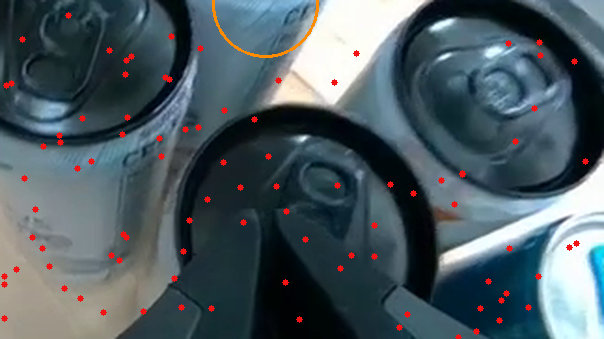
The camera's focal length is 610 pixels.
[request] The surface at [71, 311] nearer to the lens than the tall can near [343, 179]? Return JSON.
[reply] {"answer": false}
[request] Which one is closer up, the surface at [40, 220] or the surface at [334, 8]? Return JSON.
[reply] {"answer": "surface at [40, 220]"}
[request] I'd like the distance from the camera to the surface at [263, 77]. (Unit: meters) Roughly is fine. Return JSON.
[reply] {"answer_m": 0.18}
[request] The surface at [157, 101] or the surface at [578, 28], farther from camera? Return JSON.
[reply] {"answer": "surface at [578, 28]"}
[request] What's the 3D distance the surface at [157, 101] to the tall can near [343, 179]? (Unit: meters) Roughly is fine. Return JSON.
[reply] {"answer_m": 0.04}
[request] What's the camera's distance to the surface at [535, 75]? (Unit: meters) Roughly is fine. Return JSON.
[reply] {"answer_m": 0.15}
